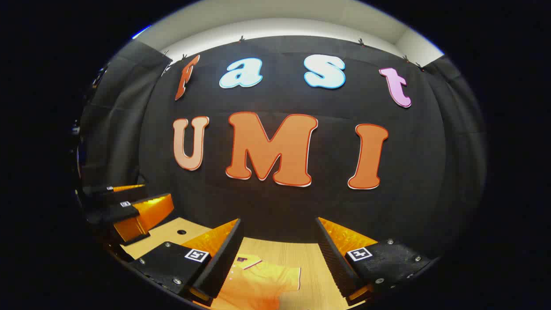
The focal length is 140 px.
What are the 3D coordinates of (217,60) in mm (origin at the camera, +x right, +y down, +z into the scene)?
(-313, -586, 555)

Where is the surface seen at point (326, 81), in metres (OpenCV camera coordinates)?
(0.204, -0.336, 0.474)

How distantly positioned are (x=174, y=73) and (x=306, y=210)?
1.119 m

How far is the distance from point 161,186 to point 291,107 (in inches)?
32.42

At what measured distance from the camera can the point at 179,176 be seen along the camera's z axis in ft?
2.029

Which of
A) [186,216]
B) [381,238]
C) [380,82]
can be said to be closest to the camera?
[380,82]

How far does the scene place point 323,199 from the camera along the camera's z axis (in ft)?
1.690

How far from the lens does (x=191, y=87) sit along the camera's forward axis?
0.576 meters

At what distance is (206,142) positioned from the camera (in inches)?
22.60

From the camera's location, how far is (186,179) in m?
0.613

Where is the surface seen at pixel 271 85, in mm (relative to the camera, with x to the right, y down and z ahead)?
(-16, -320, 511)

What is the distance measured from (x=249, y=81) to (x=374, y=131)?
56.1 centimetres

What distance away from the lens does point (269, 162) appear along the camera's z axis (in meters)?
0.531

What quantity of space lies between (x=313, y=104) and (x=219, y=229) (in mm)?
518

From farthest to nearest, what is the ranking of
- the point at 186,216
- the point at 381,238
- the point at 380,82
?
the point at 186,216 > the point at 381,238 > the point at 380,82

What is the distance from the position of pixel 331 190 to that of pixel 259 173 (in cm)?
29.5

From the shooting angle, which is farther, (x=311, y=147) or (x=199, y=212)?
(x=199, y=212)

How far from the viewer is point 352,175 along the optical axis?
48.5cm

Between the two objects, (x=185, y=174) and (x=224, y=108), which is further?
(x=185, y=174)

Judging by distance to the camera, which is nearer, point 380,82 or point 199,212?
point 380,82

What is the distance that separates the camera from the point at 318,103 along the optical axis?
485mm

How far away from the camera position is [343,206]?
504 millimetres

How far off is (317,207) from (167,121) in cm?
88.4
